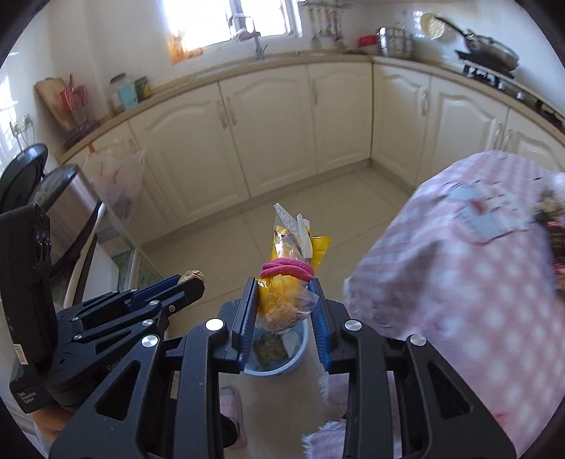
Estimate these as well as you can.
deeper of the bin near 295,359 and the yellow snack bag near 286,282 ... bin
